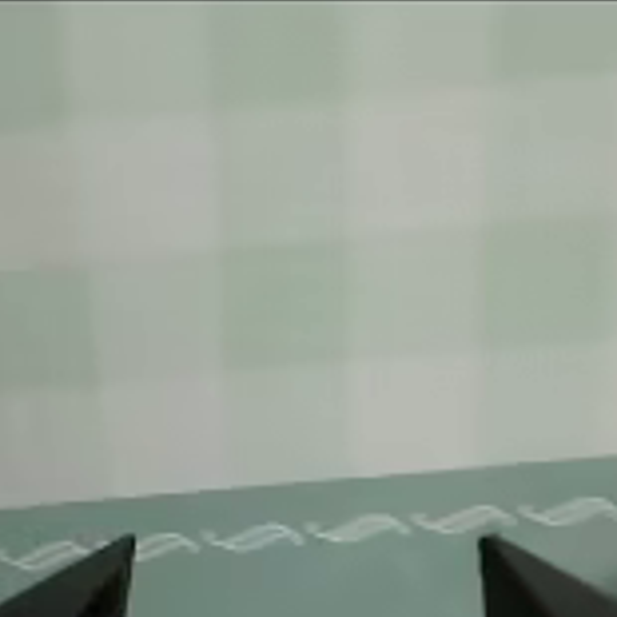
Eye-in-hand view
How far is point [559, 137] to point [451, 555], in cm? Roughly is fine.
15 cm
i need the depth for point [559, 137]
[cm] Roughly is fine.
29 cm
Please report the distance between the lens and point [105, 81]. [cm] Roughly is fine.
28 cm
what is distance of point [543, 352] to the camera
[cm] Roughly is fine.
31 cm
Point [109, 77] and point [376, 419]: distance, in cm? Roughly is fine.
14 cm
